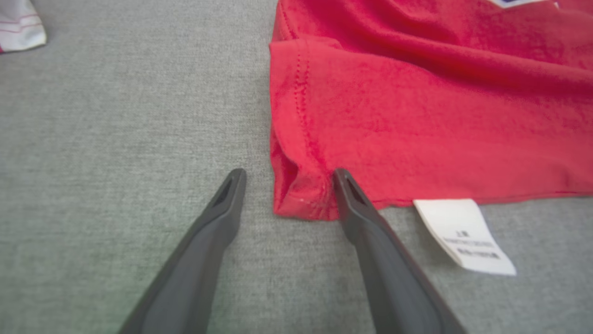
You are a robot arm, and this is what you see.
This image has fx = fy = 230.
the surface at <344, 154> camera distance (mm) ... 105
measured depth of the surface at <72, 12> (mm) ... 151
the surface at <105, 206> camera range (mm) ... 90
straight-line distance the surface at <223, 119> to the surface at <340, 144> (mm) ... 58
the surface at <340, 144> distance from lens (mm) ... 107
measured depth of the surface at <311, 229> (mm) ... 91
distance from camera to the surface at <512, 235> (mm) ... 96
